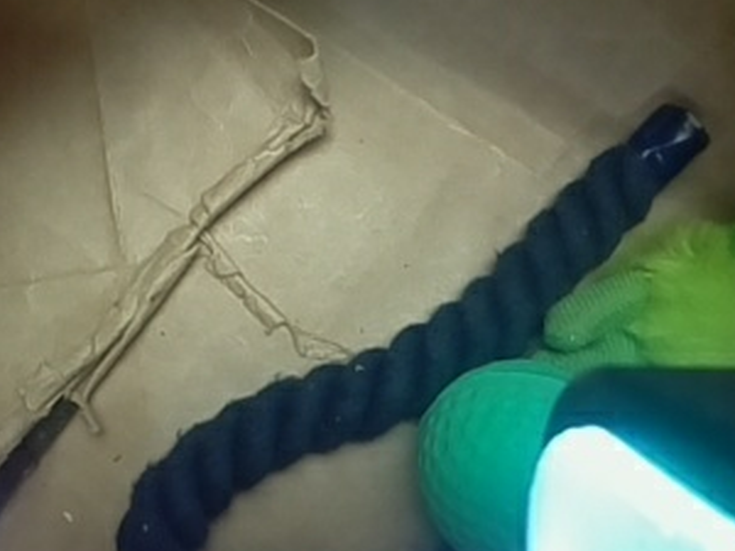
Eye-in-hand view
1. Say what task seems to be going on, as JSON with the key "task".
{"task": "possibly reaching for or handling items on a creased surface, though the exact task is unclear"}
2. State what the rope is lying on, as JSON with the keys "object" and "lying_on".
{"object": "rope", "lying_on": "creased beige sheet-like surface"}
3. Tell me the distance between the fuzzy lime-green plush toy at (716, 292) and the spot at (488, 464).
59 millimeters.
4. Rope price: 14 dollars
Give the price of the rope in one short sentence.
The rope costs 14 dollars.
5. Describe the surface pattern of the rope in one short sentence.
The rope has thick strands twisted in a spiral pattern.
